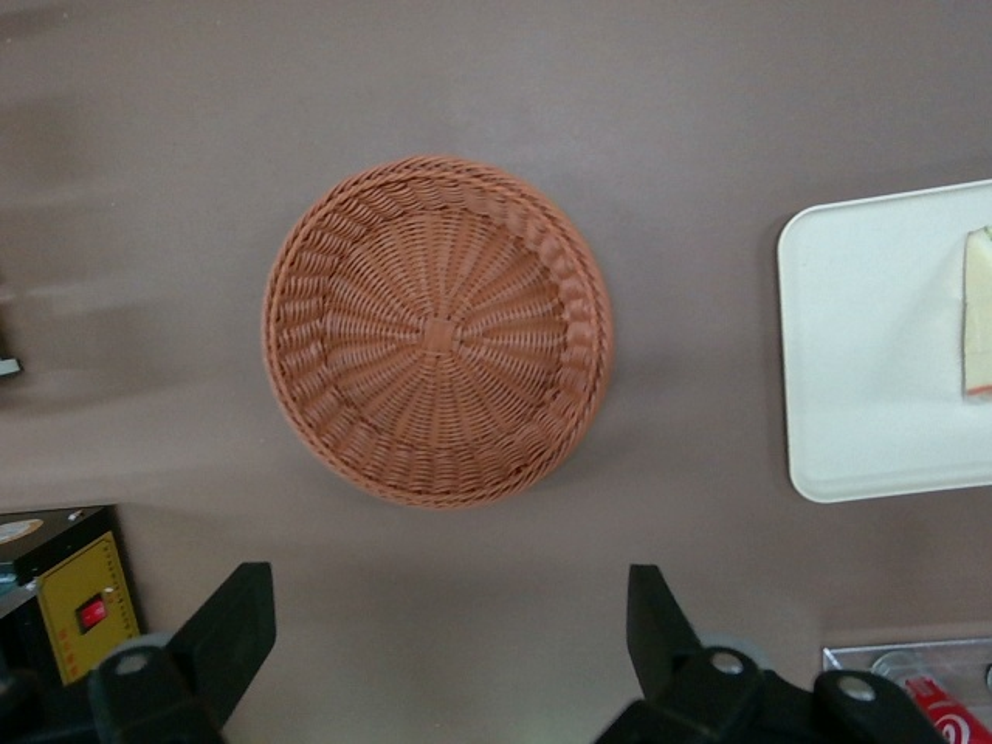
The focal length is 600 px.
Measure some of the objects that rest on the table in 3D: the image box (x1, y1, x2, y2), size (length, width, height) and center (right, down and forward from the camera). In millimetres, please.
1. brown wicker basket: [264, 157, 612, 508], [282, 282, 59], [-49, -29, 523] mm

